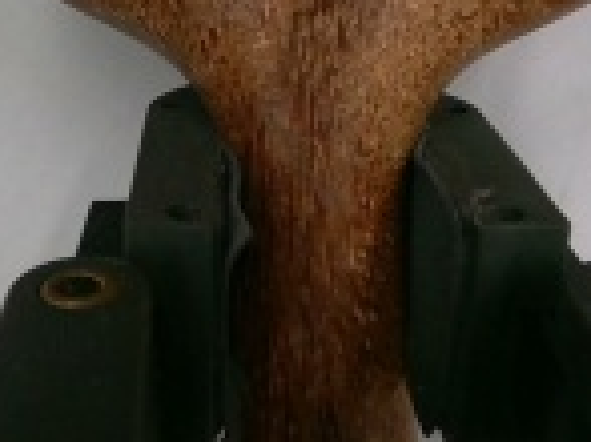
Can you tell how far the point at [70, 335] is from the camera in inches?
2.6
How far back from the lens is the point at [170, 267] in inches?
2.9
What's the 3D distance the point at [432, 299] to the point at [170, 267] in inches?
0.9
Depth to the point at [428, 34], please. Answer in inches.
3.1
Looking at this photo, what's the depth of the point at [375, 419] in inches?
3.3
